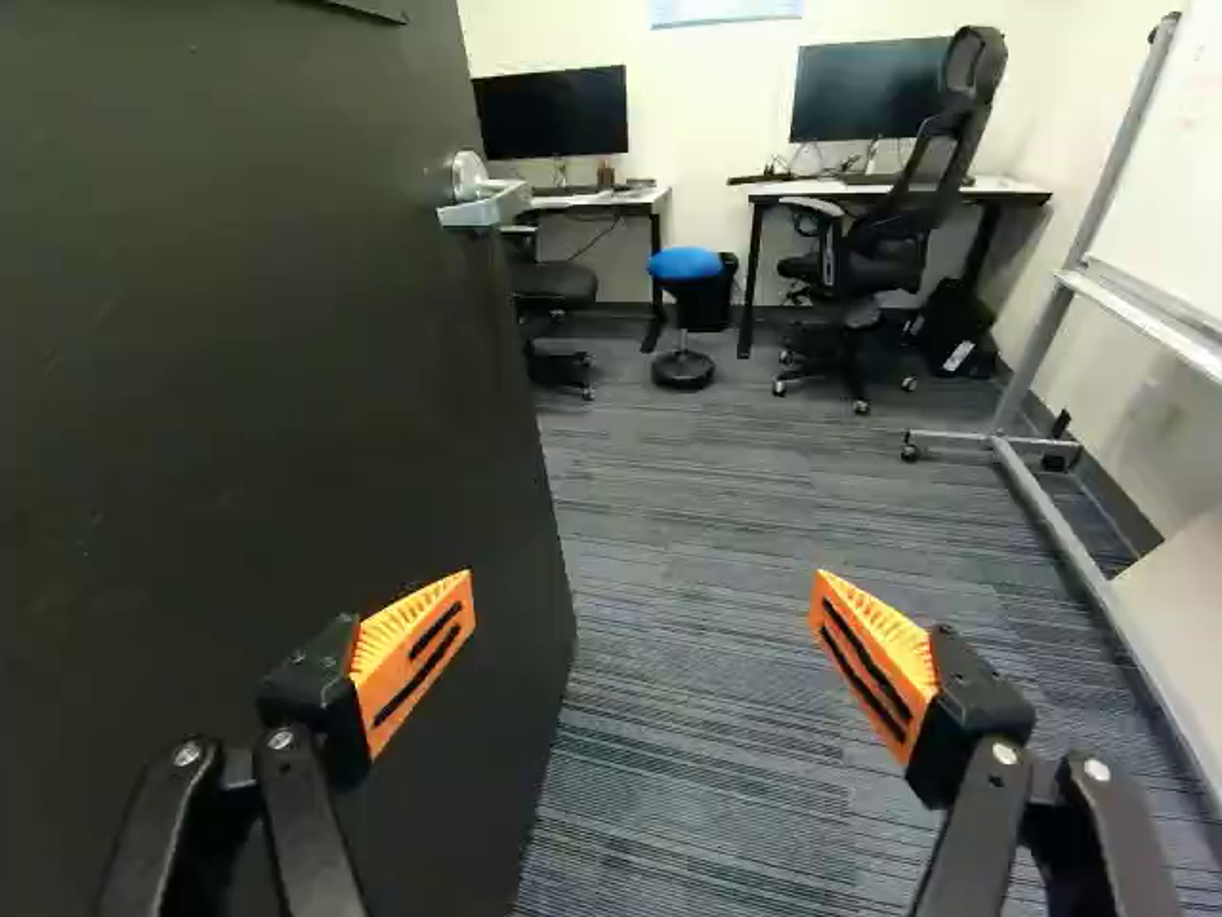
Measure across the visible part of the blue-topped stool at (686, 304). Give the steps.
True size ≈ 60.9 cm
Edge pixels: (674, 386), (696, 246)
Apparent size = √((696 − 674)² + (386 − 246)²) = 142 px
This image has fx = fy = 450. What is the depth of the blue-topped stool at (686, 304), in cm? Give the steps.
Distance = focal length × true size / apparent size = 450 × 60.9 / 142 = 193.0 cm
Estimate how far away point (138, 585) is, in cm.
20.9
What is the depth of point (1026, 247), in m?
2.003
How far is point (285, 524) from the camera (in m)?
0.292
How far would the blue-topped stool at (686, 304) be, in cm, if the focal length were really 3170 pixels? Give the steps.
Distance = focal length × true size / apparent size = 3170 × 60.9 / 142 = 1359.5 cm
